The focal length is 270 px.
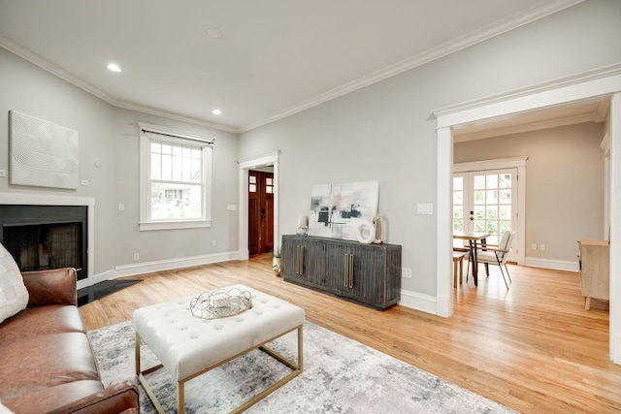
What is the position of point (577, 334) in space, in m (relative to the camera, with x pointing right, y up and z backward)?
(2.40, -1.14, -2.45)

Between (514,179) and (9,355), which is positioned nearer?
(9,355)

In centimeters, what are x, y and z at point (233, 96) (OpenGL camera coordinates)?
(-117, 168, -414)

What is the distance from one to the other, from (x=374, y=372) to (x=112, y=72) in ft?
14.3

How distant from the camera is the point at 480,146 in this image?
594 centimetres

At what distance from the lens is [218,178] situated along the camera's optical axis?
5.59 m

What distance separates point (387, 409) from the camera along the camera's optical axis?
1534mm

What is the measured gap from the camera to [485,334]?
8.10 feet

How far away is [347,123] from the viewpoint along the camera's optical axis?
12.4 ft

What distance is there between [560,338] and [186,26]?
14.3 ft

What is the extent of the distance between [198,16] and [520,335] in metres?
4.02

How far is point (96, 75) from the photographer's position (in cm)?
351

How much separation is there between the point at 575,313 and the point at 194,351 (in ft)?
12.4

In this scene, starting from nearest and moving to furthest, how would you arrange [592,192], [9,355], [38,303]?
[9,355], [38,303], [592,192]

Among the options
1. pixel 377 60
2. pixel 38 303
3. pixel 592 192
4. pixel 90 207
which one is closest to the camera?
pixel 38 303

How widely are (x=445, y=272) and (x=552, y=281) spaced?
267 cm

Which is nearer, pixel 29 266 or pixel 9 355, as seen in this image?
pixel 9 355

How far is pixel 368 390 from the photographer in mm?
1697

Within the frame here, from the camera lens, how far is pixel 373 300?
3047mm

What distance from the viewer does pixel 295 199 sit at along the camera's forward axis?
4621 millimetres

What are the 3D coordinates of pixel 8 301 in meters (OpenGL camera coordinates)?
(-1.78, -0.56, -1.62)

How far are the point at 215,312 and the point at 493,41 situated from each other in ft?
10.8

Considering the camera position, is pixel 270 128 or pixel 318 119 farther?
pixel 270 128
